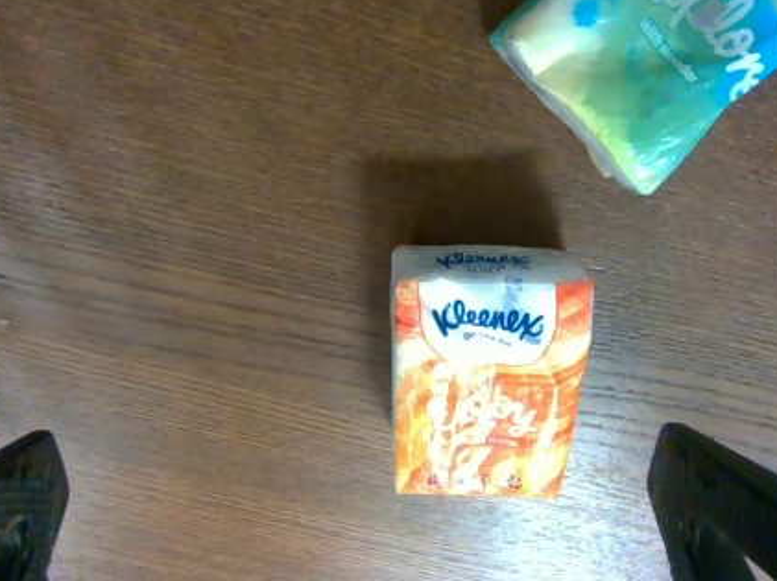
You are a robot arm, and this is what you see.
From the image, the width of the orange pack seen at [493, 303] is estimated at 2.0 in.
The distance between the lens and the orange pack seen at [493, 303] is 6.1 in.
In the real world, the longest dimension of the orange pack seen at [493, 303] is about 2.9 in.
